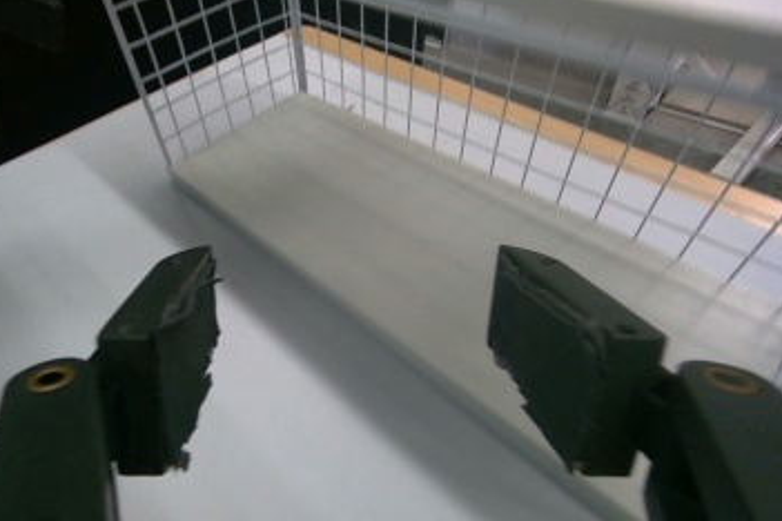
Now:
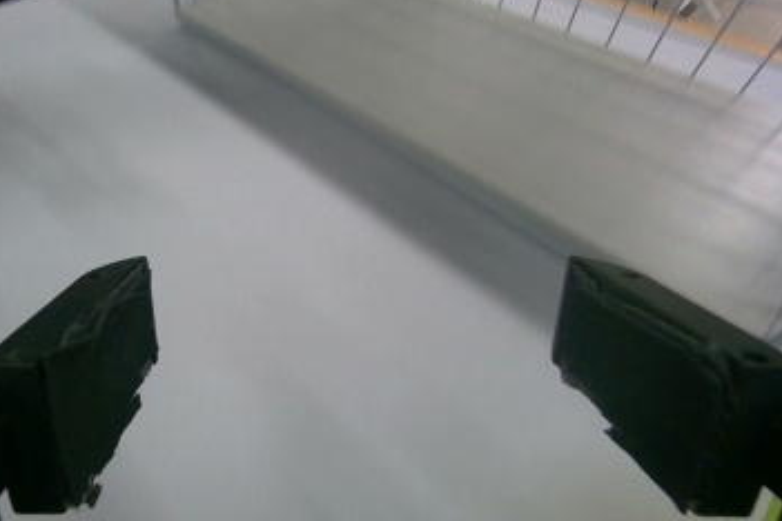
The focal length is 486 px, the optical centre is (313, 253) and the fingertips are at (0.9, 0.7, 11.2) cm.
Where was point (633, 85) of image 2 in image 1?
[542, 228]
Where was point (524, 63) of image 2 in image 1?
[450, 211]
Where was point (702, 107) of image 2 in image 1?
[601, 255]
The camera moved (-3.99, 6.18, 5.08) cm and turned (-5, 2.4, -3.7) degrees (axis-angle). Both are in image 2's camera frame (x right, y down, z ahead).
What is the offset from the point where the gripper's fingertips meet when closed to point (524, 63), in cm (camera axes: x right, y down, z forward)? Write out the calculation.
Match in image 1: (450, 211)
Lens distortion: small
Corrected for the turn = (450, 211) rotated by (5, -2.4, 3.7) degrees = (433, 177)
Disparity in y = 177 − 63 = 114 px
Pixels from centre = 177 − 253 = -76 px
Depth = (focal length × move down − pixels from centre × move ahead) ÷ disparity = (486 × 6.18 − (-76) × 5.08) ÷ 114 = (3003.48 − (-386.08)) ÷ 114 = 3389.56 ÷ 114 = 29.7 cm
Right of the camera = (x − centre x) × depth ÷ focal length = (524 − 313) × 29.7 ÷ 486 = 12.9 cm
Down from the camera = (y − centre y) × depth ÷ focal length = (63 − 253) × 29.7 ÷ 486 = -11.6 cm
Offset = (right, down, depth) − fingertips = (12.9, -11.6, 29.7) − (0.9, 0.7, 11.2) = (12.0, -12.3, 18.5) cm
Between the fingers? no
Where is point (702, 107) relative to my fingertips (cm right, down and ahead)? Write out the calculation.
Match in image 1: (601, 255)
Lens distortion: small
Corrected for the turn = (601, 255) rotated by (5, -2.4, 3.7) degrees = (575, 231)
Disparity in x = 575 − 702 = -127 px
Pixels from centre = 575 − 313 = 262 px
Depth = (focal length × move right − pixels from centre × move ahead) ÷ disparity = (486 × (-3.99) − 262 × 5.08) ÷ (-127) = (-1939.14 − 1330.96) ÷ (-127) = -3270.1 ÷ (-127) = 25.7 cm
Right of the camera ≈ 20.8 cm
Down from the camera ≈ -7.8 cm
Offset = (right, down, depth) − fingertips = (20.8, -7.8, 25.7) − (0.9, 0.7, 11.2) = (19.9, -8.5, 14.5) cm
Between the fingers? no
